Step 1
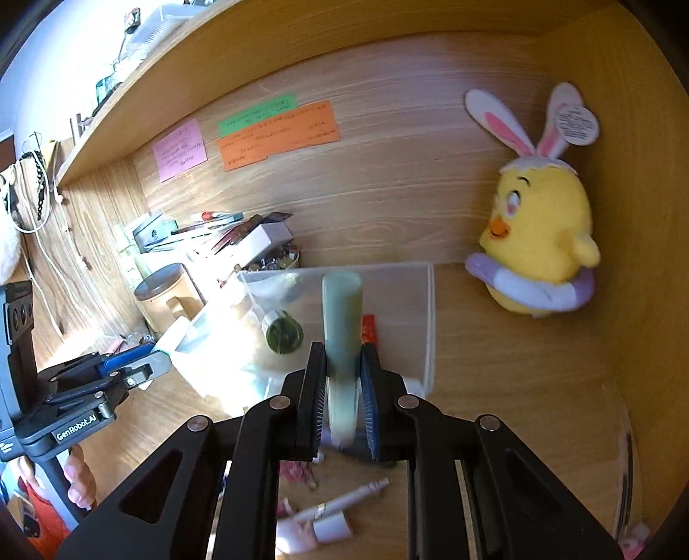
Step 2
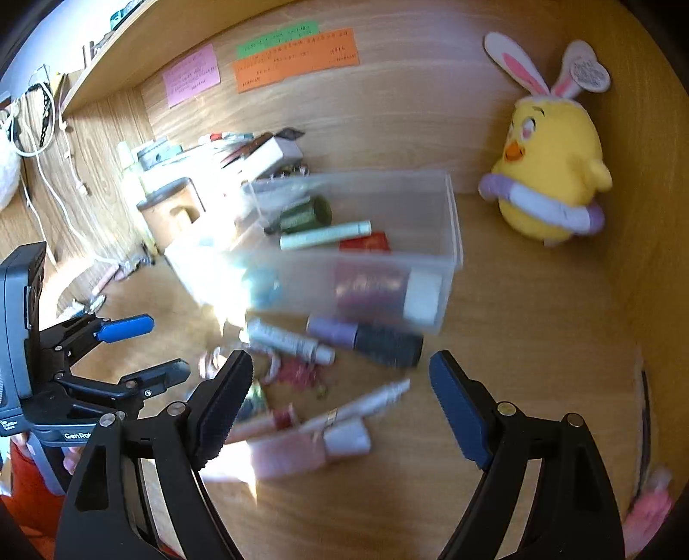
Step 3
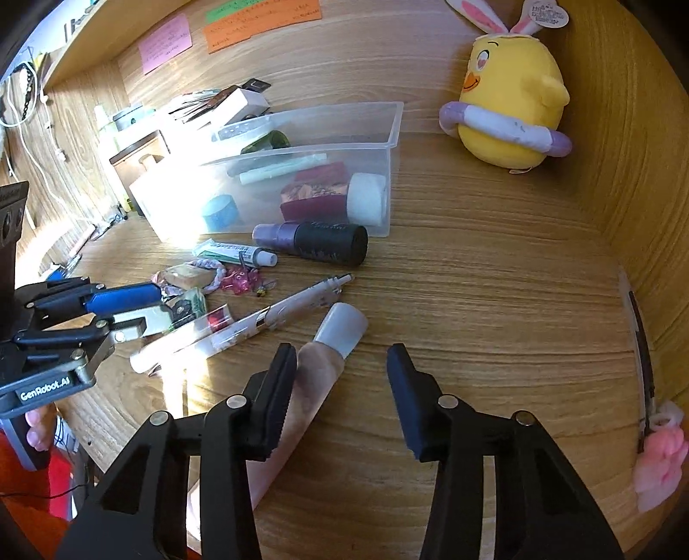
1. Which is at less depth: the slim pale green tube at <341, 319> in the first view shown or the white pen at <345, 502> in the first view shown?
the slim pale green tube
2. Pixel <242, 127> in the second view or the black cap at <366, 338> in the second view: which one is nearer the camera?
the black cap at <366, 338> in the second view
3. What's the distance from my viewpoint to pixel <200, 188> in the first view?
approx. 43.0 cm
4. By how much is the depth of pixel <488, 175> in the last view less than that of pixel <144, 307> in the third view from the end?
6.6 cm
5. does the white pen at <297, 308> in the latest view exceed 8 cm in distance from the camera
yes
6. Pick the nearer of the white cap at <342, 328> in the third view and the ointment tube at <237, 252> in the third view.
the white cap
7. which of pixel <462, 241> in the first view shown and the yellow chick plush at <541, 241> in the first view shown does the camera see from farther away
pixel <462, 241> in the first view shown
